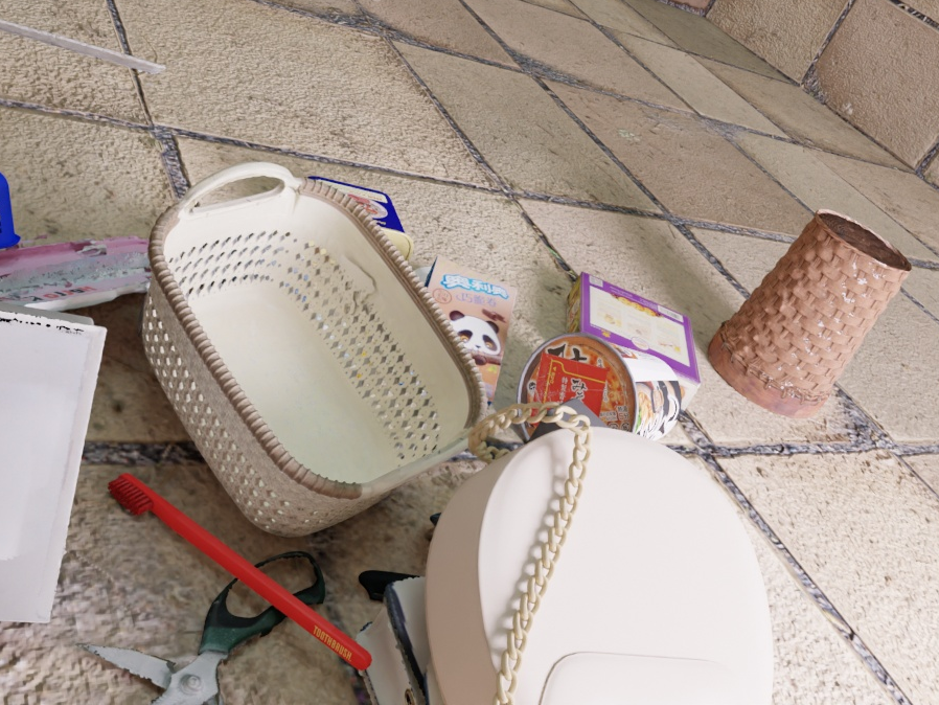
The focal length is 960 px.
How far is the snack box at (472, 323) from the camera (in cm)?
89.7
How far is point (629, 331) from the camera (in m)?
1.048
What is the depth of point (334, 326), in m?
0.598
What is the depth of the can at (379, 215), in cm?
99.8
